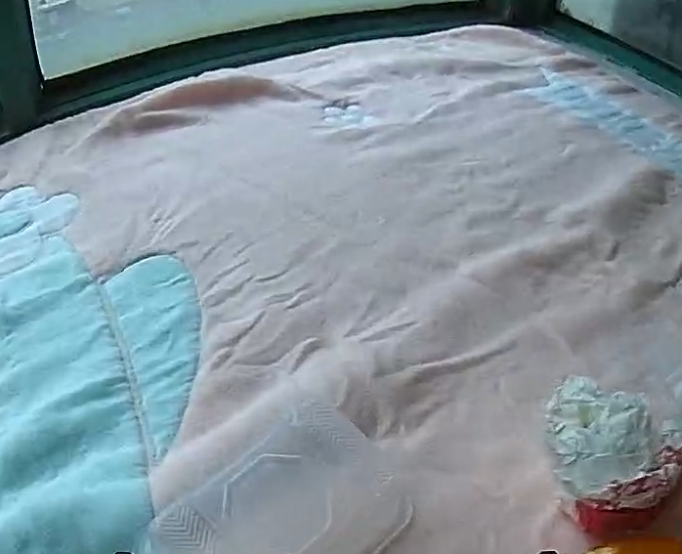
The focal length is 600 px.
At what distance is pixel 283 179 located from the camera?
0.367 metres

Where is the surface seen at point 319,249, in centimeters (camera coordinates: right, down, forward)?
(-1.1, -1.4, 31.4)

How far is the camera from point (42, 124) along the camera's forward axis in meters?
0.437

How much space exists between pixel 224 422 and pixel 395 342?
8.3cm

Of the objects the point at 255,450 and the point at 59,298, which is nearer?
the point at 255,450

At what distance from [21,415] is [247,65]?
1.324 feet

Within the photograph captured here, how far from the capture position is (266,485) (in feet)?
0.672

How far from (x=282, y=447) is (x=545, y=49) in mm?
592

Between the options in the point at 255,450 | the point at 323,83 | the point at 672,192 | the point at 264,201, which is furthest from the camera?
the point at 323,83

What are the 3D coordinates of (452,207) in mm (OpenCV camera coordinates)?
(66, -42, 353)

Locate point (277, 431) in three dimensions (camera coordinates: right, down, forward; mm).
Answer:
(-24, 58, 223)

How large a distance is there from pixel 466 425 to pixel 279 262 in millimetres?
127

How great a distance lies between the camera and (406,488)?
0.682ft

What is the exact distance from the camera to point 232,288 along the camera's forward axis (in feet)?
0.944

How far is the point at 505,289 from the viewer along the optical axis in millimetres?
296

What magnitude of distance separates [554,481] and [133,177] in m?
0.302

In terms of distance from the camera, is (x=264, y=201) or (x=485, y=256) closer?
(x=485, y=256)

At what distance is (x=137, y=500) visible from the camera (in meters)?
0.195

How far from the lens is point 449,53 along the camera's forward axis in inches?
22.96

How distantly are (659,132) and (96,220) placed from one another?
478 mm

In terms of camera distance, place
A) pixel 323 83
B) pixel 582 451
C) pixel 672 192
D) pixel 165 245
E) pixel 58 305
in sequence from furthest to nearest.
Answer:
1. pixel 323 83
2. pixel 672 192
3. pixel 165 245
4. pixel 58 305
5. pixel 582 451

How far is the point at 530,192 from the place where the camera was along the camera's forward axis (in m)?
0.375
